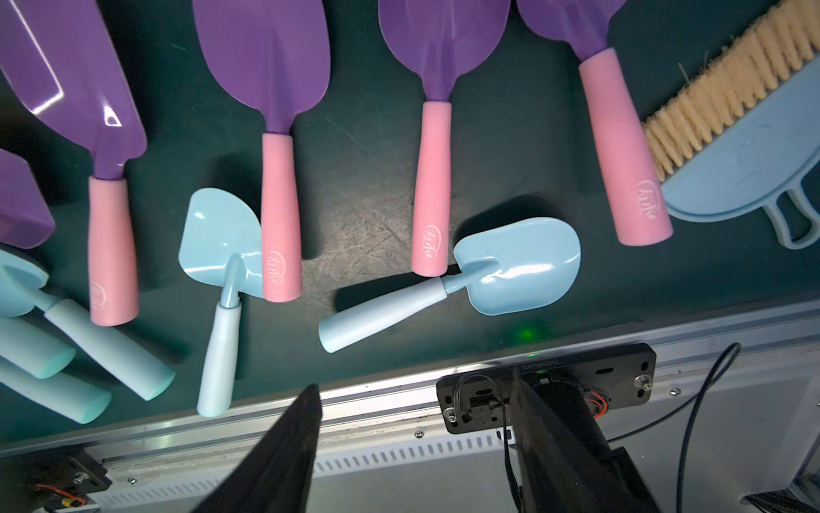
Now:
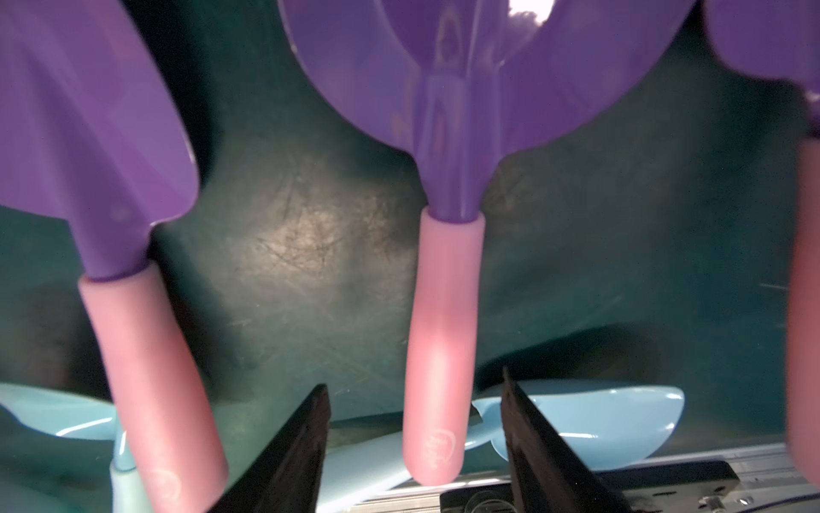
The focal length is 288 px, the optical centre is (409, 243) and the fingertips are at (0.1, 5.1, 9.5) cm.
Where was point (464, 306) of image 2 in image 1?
[443, 144]
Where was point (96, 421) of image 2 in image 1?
[216, 266]
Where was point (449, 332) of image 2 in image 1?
[436, 157]
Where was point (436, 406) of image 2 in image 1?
[430, 209]
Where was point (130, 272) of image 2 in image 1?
[283, 133]
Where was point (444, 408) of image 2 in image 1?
[434, 210]
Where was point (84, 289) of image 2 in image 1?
[264, 136]
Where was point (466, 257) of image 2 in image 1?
[443, 118]
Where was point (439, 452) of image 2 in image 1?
[432, 243]
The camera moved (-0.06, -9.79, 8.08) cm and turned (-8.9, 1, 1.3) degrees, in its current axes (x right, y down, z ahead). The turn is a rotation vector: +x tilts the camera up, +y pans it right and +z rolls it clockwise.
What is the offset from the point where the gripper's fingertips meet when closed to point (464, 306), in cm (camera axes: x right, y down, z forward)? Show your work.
In image 1: (443, 144)
Lens distortion: small, but non-square pixels can throw off triangulation
Depth ~ 8.2 cm
Right of the camera = (x - centre x) * depth / focal length = (464 - 409) * 8.2 / 288 = 1.6 cm
Down from the camera = (y - centre y) * depth / focal length = (306 - 243) * 8.2 / 288 = 1.8 cm
From the fingertips = (right, down, depth) - fingertips = (1.6, 1.8, 8.2) - (0.1, 5.1, 9.5) = (1.5, -3.3, -1.3) cm
Between the fingers? no
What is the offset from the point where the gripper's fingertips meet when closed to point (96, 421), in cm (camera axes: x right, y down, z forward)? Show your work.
In image 1: (216, 266)
Lens distortion: small
Corrected for the turn = (216, 266) rotated by (8.9, -1, -1.3) degrees = (209, 226)
Parallax in y = 226 - 421 = -195 px
Pixels from centre = 226 - 243 = -17 px
Depth = (focal length * move down - pixels from centre * move ahead) / parallax = (288 * (-9.79) - (-17) * 8.08) / (-195) = (-2819.52 - (-137.36)) / (-195) = -2682.16 / (-195) = 13.8 cm
Right of the camera ~ -15.0 cm
Down from the camera ~ 8.0 cm
From the fingertips = (right, down, depth) - fingertips = (-15.0, 8.0, 13.8) - (0.1, 5.1, 9.5) = (-15.1, 2.9, 4.3) cm
Between the fingers? no
